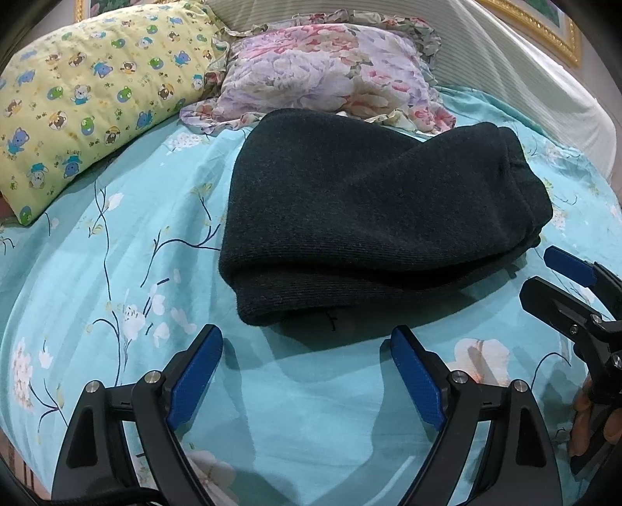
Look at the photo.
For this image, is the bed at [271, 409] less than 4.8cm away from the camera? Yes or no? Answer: no
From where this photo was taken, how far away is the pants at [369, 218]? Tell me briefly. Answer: Around 10.7cm.
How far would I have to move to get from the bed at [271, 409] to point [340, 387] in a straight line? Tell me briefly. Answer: Looks like 3.4cm.
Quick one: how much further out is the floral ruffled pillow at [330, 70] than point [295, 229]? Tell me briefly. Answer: 19.2cm.
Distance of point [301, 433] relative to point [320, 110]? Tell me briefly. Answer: Just about 39.0cm.
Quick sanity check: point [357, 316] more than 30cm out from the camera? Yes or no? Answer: no
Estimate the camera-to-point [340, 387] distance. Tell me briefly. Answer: Looks like 10.3cm.
